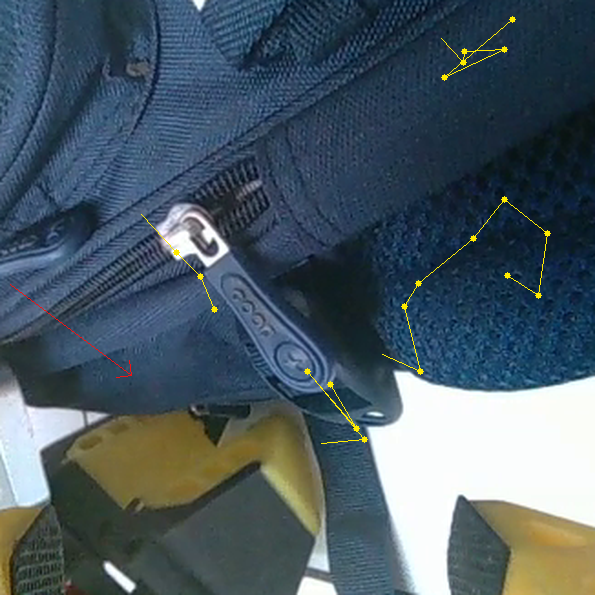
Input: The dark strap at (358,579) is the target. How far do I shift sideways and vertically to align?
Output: 3.6 cm to the right and 11.8 cm down, then it's aligned.
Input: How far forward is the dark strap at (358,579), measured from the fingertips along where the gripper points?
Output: About 9.5 cm along the axis.
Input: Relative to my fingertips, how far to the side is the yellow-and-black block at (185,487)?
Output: My estimate is 1.9 cm to the left.
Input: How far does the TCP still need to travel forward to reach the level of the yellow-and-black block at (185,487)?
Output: About 10.2 cm.
